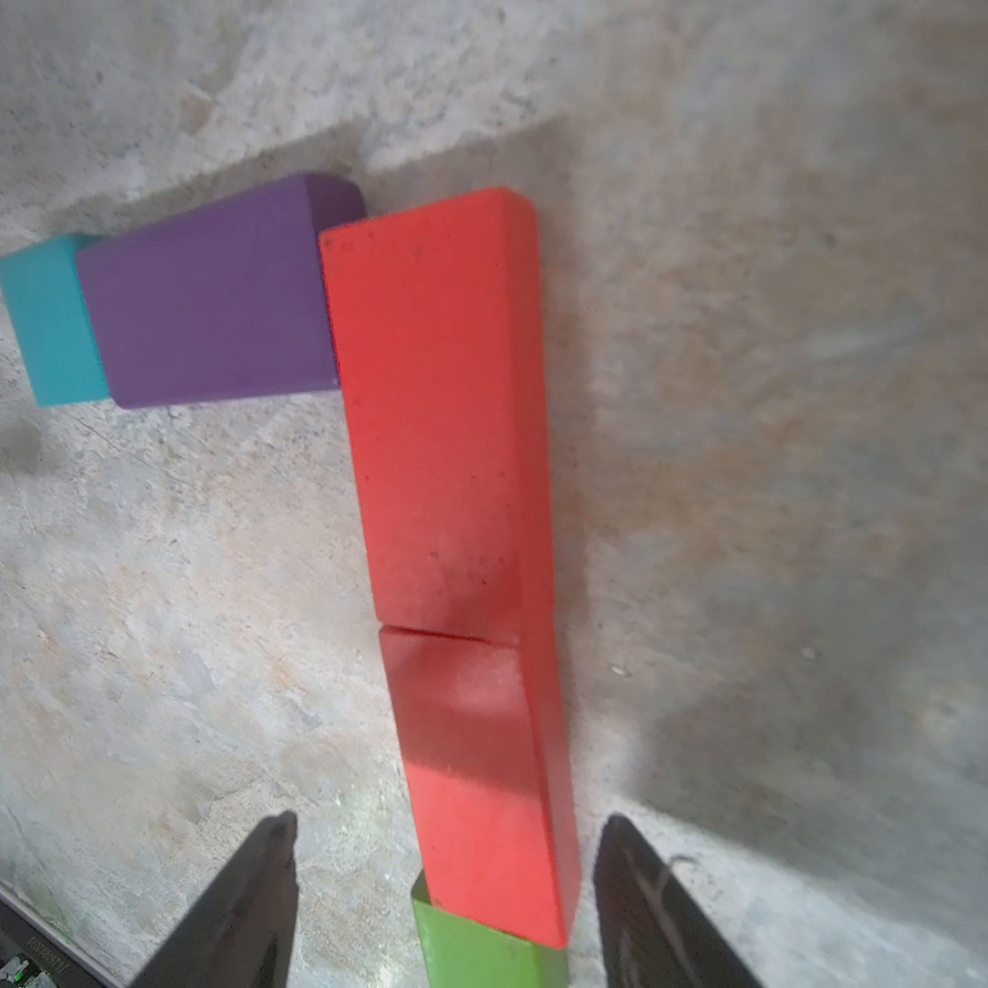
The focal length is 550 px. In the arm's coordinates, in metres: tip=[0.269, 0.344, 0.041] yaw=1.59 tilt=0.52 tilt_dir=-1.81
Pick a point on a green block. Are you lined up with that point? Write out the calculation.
Green block: at (473, 955)
Where the gripper would land: (470, 797)
Error right in the image ≈ 0.000 m
Error up in the image ≈ -0.041 m
Image right, in the arm's axes = (cos(yaw), sin(yaw)) = (cos(1.59), sin(1.59)) = (-0.019, 1.000)
Image up, in the arm's axes = (-sin(yaw), cos(yaw)) = (-1.000, -0.019)
Move = error right × image right + error up × image up = 0.000 × (-0.019, 1.000) + (-0.041) × (-1.000, -0.019) = (0.041, 0.001) m
Goal = tip + move = (0.269, 0.344) + (0.041, 0.001) = (0.310, 0.345) m
Length of the move = √(0.041² + 0.001²) = 0.041 m
Lined up (within 0.02 m)? 0.041 ≥ 0.02, so no
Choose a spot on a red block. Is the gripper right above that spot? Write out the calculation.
Red block: at (484, 749)
Where the gripper would land: (470, 797)
Error right in the image ≈ 0.002 m
Error up in the image ≈ 0.011 m
Image right, in the arm's axes = (cos(yaw), sin(yaw)) = (cos(1.59), sin(1.59)) = (-0.019, 1.000)
Image up, in the arm's axes = (-sin(yaw), cos(yaw)) = (-1.000, -0.019)
Move = error right × image right + error up × image up = 0.002 × (-0.019, 1.000) + 0.011 × (-1.000, -0.019) = (-0.011, 0.002) m
Goal = tip + move = (0.269, 0.344) + (-0.011, 0.002) = (0.258, 0.346) m
Length of the move = √((-0.011)² + 0.002²) = 0.011 m
Lined up (within 0.02 m)? 0.011 < 0.02, so yes
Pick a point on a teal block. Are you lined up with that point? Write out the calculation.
Teal block: at (39, 282)
Where the gripper would land: (470, 797)
Error right in the image ≈ -0.101 m
Error up in the image ≈ 0.084 m
Image right, in the arm's axes = (cos(yaw), sin(yaw)) = (cos(1.59), sin(1.59)) = (-0.019, 1.000)
Image up, in the arm's axes = (-sin(yaw), cos(yaw)) = (-1.000, -0.019)
Move = error right × image right + error up × image up = -0.101 × (-0.019, 1.000) + 0.084 × (-1.000, -0.019) = (-0.082, -0.103) m
Goal = tip + move = (0.269, 0.344) + (-0.082, -0.103) = (0.187, 0.241) m
Length of the move = √((-0.082)² + (-0.103)²) = 0.132 m
Lined up (within 0.02 m)? 0.132 ≥ 0.02, so no
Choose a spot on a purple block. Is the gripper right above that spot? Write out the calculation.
Purple block: at (204, 290)
Where the gripper would land: (470, 797)
Error right in the image ≈ -0.052 m
Error up in the image ≈ 0.082 m
Image right, in the arm's axes = (cos(yaw), sin(yaw)) = (cos(1.59), sin(1.59)) = (-0.019, 1.000)
Image up, in the arm's axes = (-sin(yaw), cos(yaw)) = (-1.000, -0.019)
Move = error right × image right + error up × image up = -0.052 × (-0.019, 1.000) + 0.082 × (-1.000, -0.019) = (-0.081, -0.054) m
Goal = tip + move = (0.269, 0.344) + (-0.081, -0.054) = (0.188, 0.290) m
Length of the move = √((-0.081)² + (-0.054)²) = 0.097 m
Lined up (within 0.02 m)? 0.097 ≥ 0.02, so no
